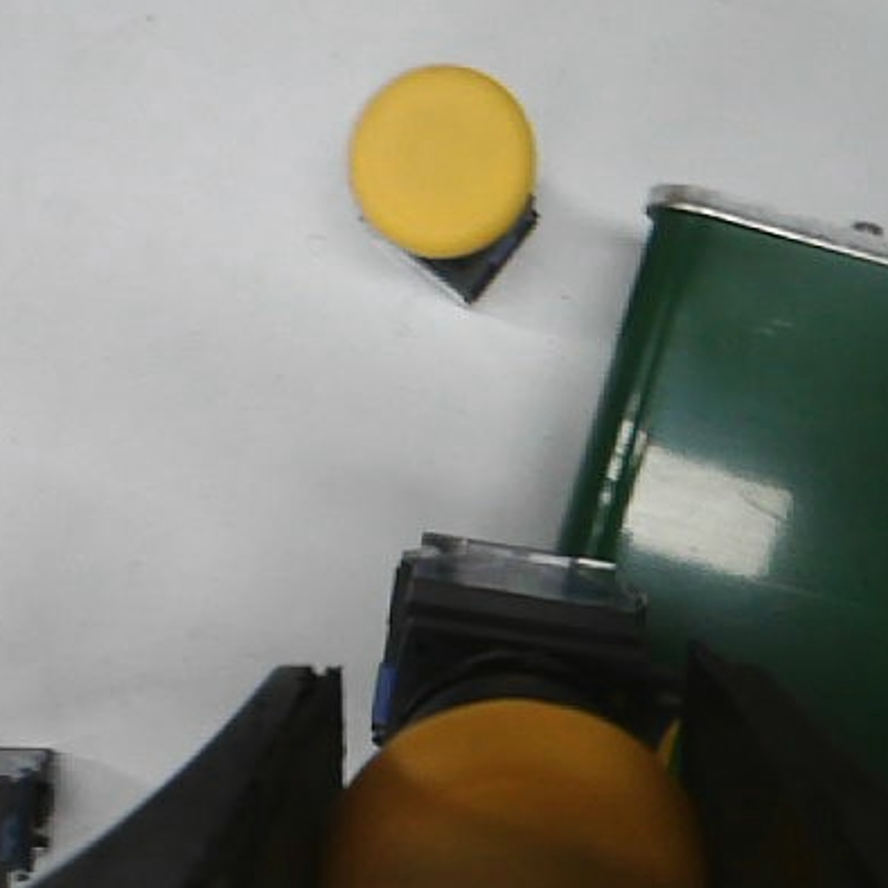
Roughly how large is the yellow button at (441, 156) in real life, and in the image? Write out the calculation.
True size ≈ 3.8 cm
Endpoints: (441, 66), (441, 258)
Apparent size = 258 − 66 = 192 px
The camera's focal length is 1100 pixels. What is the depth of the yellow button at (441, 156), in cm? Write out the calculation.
Distance = focal length × true size / apparent size = 1100 × 3.8 / 192 = 21.8 cm
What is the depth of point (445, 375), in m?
0.299
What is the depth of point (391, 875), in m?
0.106
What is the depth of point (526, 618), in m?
0.142
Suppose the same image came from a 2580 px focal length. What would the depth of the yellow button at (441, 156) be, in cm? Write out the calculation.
Distance = focal length × true size / apparent size = 2580 × 3.8 / 192 = 51.1 cm
